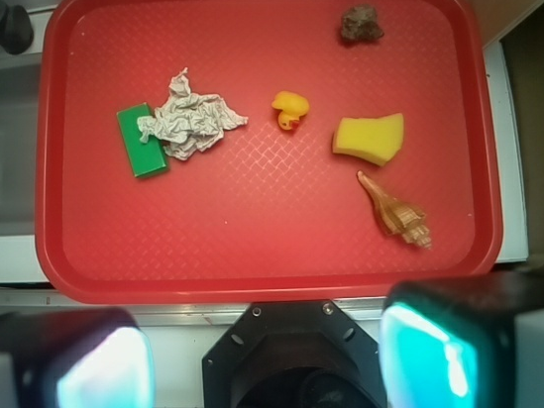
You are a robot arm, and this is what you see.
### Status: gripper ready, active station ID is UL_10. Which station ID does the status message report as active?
The active station ID is UL_10.

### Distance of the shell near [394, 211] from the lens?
roughly 29.4 cm

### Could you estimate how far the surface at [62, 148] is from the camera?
roughly 30.3 cm

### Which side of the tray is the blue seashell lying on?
The seashell is orange-brown rather than blue, and it lies on the right side of the tray.

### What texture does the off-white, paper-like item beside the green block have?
Crumpled and wrinkled

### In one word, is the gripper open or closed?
Open

